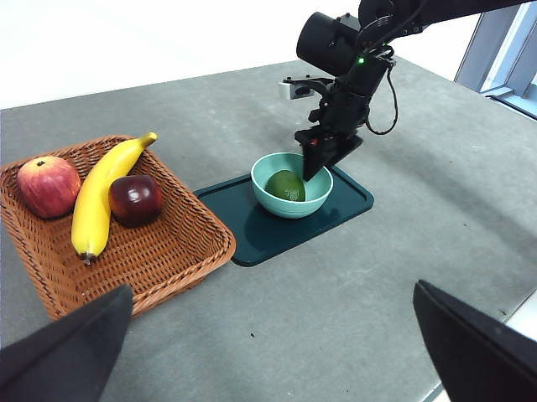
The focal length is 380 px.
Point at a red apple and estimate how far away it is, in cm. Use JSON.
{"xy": [47, 185], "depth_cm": 46.5}
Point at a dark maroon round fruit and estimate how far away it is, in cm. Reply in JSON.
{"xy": [135, 200], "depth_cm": 47.4}
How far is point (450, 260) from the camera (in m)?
0.55
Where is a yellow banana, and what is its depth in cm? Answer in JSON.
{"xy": [103, 198], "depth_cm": 48.8}
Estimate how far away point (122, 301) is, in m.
0.12
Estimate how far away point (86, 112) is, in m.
0.73
